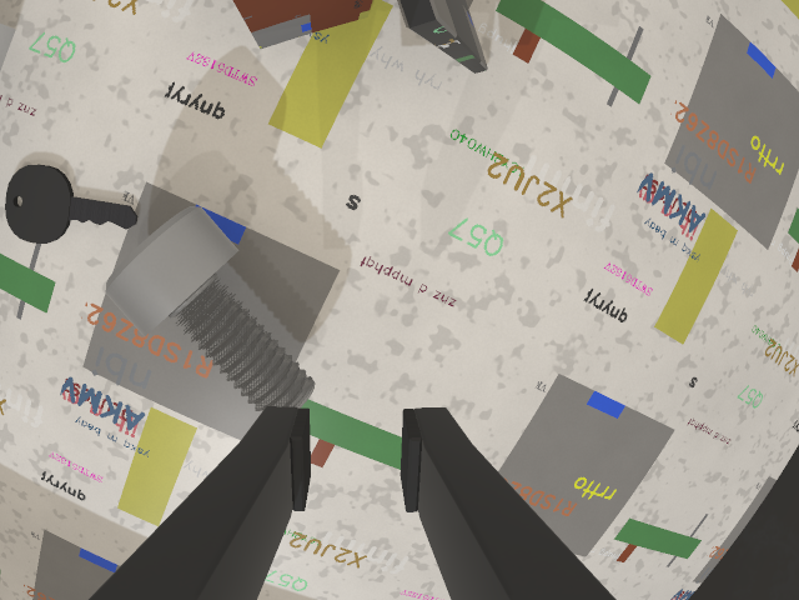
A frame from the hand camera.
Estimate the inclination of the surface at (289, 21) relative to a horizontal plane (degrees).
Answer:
90
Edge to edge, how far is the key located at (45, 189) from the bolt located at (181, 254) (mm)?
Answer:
10
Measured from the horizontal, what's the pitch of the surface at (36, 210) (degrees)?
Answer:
0
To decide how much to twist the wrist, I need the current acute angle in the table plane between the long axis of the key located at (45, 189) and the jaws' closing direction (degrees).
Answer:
11
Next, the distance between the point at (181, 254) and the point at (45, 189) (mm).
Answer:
69
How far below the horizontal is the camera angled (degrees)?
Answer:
74
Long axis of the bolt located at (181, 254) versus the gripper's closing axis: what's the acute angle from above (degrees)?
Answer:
50
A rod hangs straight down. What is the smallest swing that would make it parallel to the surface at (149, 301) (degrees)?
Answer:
78
